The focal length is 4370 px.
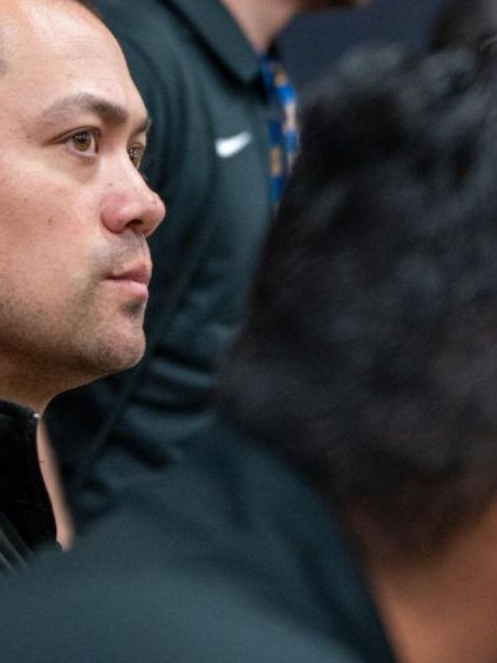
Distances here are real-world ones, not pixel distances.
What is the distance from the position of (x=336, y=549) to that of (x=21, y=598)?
13 cm

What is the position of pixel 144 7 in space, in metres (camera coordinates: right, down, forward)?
(-0.10, -0.33, 4.40)

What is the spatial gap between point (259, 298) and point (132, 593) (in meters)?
0.23

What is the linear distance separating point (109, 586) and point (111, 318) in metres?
1.60

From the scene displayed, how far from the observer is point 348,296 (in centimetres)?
177

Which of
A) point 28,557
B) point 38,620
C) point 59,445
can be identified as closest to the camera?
point 38,620

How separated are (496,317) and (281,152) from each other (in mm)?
2784

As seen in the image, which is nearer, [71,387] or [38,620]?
[38,620]

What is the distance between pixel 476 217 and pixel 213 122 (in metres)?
2.53

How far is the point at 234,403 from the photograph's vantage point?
181 centimetres

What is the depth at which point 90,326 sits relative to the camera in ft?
10.6

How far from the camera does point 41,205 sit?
3.28m

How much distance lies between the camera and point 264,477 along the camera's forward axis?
174 cm

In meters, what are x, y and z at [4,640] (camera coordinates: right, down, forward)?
(-0.09, 0.12, 1.64)

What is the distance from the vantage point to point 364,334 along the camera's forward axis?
5.73ft

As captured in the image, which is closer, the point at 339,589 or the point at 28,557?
the point at 339,589

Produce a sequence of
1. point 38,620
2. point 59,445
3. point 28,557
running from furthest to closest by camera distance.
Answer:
1. point 59,445
2. point 28,557
3. point 38,620

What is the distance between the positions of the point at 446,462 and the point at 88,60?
67.7 inches

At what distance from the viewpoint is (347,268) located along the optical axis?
1777 millimetres

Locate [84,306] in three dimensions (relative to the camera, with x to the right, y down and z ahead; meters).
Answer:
(-0.12, -0.02, 3.23)

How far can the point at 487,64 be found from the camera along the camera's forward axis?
1897mm

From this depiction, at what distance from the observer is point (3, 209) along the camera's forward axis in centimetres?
326
